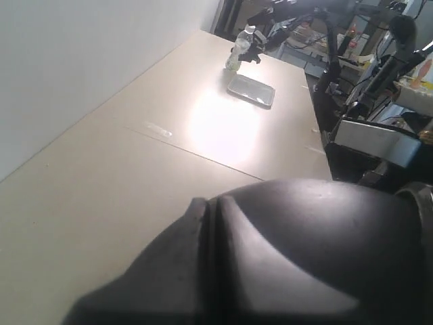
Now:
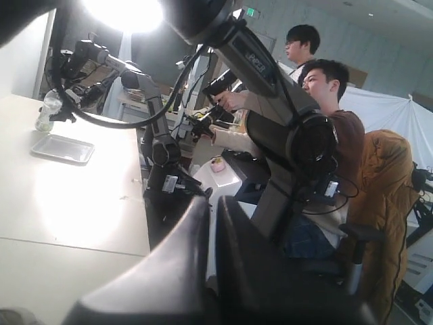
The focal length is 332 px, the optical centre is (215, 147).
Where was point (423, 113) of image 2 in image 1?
out of view
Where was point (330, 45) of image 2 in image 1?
out of view
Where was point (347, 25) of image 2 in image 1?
out of view
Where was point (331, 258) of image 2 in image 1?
out of view
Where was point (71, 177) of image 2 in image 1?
[262, 119]
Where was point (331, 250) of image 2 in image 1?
out of view
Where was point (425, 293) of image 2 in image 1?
out of view
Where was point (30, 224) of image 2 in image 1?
[242, 158]
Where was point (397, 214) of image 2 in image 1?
out of view
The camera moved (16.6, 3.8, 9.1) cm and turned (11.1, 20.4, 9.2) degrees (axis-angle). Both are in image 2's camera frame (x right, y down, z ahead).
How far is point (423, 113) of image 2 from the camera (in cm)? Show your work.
Match in image 1: out of view, so can't triangulate
Depth by eye ≈ 154.0 cm
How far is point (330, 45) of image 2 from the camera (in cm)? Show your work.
Match in image 1: out of view, so can't triangulate
Depth by eye ≈ 390.2 cm
